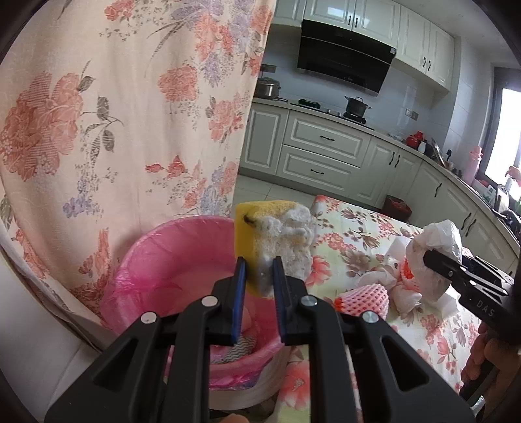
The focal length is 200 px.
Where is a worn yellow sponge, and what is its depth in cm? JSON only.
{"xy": [270, 229], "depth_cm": 11.6}
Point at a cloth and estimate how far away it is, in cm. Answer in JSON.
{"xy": [125, 102], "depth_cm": 18.7}
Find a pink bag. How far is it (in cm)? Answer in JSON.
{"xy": [172, 266], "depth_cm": 32.7}
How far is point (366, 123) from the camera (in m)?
1.77
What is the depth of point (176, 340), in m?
0.06
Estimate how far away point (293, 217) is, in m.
0.12
